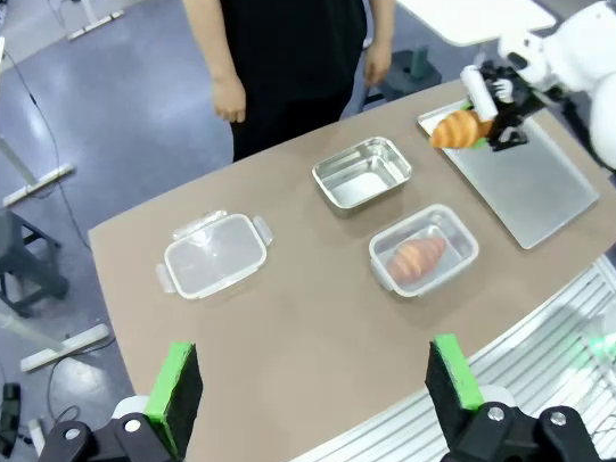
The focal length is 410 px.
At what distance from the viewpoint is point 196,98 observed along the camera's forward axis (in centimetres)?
227.3

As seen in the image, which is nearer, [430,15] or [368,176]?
[368,176]

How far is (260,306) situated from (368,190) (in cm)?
33.3

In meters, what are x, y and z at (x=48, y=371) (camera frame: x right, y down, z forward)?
(-1.193, 0.640, 1.559)

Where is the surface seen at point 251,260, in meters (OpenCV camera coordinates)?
(-0.109, 0.055, 0.783)

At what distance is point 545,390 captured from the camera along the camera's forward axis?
0.769 m

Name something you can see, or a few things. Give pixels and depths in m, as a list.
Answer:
- held bread (457,129): 0.622 m
- empty container (362,173): 0.887 m

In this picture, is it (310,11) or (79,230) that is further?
(79,230)

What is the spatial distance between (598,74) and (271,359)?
0.672 metres

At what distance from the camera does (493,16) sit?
4.039 feet

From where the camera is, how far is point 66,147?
6.992 ft

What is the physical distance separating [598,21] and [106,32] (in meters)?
3.287

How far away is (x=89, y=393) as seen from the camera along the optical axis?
152.4cm

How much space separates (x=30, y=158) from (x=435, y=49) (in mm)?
2659

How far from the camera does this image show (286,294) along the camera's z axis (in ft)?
2.467

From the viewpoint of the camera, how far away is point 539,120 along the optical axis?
3.194 ft

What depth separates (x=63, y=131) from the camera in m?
2.199

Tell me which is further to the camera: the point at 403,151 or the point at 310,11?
the point at 403,151
